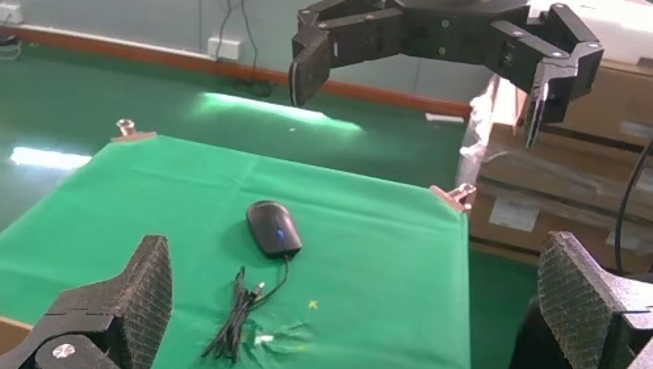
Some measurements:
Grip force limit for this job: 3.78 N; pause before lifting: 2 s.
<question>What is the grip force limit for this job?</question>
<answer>3.78 N</answer>
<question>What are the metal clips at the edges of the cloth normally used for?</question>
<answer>Clamping things in place</answer>
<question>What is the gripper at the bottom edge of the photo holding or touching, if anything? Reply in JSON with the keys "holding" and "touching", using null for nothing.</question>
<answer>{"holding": null, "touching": null}</answer>
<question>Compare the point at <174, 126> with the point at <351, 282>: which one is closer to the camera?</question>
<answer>The point at <351, 282></answer>
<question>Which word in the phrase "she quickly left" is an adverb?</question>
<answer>Quickly</answer>
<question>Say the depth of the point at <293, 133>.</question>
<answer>Approximately 268 cm</answer>
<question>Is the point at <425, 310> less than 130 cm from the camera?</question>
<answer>Yes</answer>
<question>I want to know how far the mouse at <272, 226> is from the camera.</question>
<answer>Approximately 75 cm</answer>
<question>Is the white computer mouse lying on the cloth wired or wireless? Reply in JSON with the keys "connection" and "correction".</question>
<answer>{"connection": "wired", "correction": "The mouse is black, not white."}</answer>
